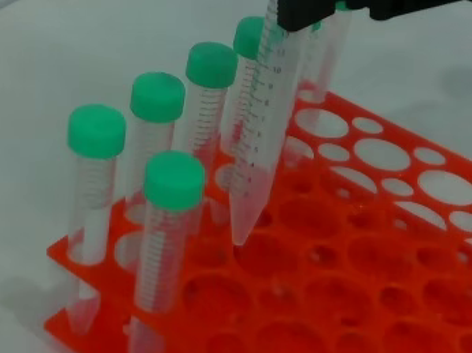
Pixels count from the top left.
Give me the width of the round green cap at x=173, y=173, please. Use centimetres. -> ~1.9 cm
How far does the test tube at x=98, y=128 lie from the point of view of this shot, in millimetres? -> ~283 mm
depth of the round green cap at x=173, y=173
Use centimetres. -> ~27.2 cm
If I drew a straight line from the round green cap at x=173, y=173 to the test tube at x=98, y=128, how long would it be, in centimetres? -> ~3.2 cm
